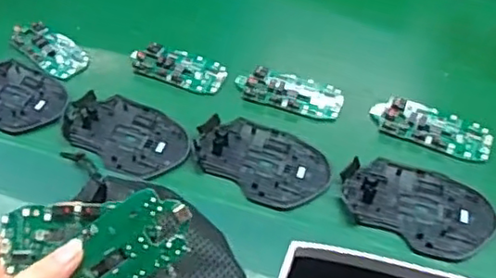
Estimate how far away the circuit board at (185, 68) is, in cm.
59.3
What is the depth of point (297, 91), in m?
0.561
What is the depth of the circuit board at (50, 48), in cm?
61.9
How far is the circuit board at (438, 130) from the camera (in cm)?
52.7
